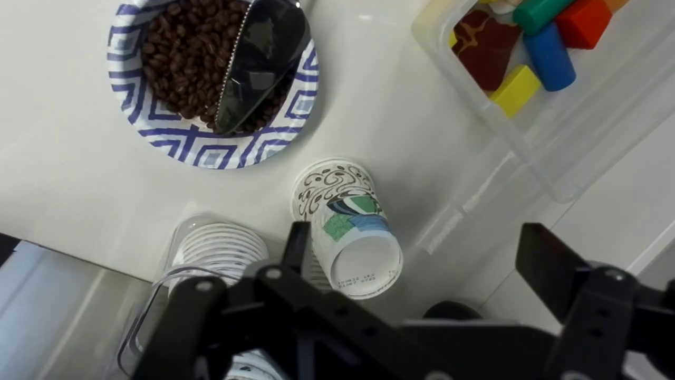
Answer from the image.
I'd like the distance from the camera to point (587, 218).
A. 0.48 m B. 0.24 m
A.
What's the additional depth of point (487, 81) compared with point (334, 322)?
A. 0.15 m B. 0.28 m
B.
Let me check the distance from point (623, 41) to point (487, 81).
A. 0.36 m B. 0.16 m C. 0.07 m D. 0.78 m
B.
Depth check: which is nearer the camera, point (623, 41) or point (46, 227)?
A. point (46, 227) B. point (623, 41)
A.
